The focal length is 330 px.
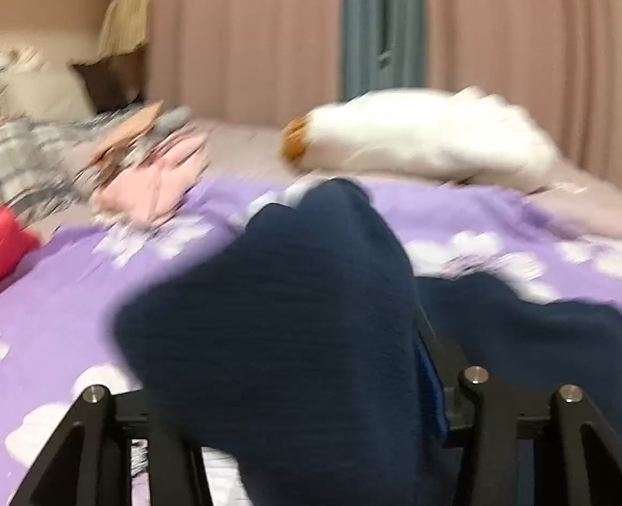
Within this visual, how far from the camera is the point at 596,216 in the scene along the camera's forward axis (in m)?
0.46

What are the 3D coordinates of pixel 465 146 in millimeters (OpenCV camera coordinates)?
(283, -193, 543)

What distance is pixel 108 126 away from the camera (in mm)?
1036

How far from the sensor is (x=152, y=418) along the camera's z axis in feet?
0.22

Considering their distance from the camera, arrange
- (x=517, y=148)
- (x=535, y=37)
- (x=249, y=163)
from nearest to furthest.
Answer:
1. (x=517, y=148)
2. (x=249, y=163)
3. (x=535, y=37)

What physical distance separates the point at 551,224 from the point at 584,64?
114.5 cm

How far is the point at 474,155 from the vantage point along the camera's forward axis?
1.766 feet

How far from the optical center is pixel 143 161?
0.62 meters

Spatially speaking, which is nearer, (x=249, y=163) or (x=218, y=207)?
(x=218, y=207)

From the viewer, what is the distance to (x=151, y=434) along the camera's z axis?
6.3 cm

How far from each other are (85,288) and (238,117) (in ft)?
3.88

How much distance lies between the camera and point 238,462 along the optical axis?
0.07m

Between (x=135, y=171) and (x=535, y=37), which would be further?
(x=535, y=37)

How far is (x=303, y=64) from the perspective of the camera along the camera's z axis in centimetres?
122.4

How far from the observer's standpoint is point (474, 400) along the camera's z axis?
7.3 centimetres

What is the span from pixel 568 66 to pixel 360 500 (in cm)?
161.4

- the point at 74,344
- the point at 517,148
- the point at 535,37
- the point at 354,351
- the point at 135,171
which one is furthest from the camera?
the point at 535,37

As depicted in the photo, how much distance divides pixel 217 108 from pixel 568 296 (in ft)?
4.89

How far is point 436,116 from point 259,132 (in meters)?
0.82

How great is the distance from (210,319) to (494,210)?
552 millimetres

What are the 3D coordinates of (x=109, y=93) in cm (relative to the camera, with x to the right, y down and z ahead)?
(-89.4, -66.3, 112.7)

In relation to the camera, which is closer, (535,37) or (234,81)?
(535,37)

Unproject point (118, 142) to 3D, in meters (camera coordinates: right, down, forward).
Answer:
(-0.409, -0.220, 0.584)
